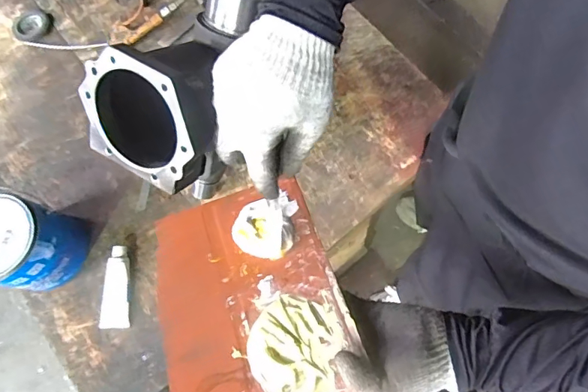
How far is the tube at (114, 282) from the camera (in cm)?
85.9
